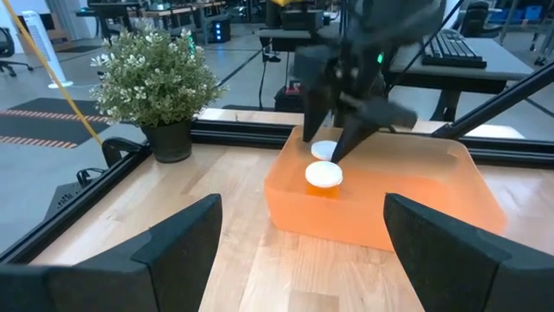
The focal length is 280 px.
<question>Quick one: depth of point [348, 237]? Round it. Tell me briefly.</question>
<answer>33 cm or so.</answer>
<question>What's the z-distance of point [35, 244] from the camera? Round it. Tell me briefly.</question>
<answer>32 cm from the camera.</answer>
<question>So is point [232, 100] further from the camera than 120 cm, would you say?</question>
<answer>yes</answer>
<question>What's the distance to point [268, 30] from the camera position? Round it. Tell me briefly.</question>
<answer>About 92 cm.</answer>
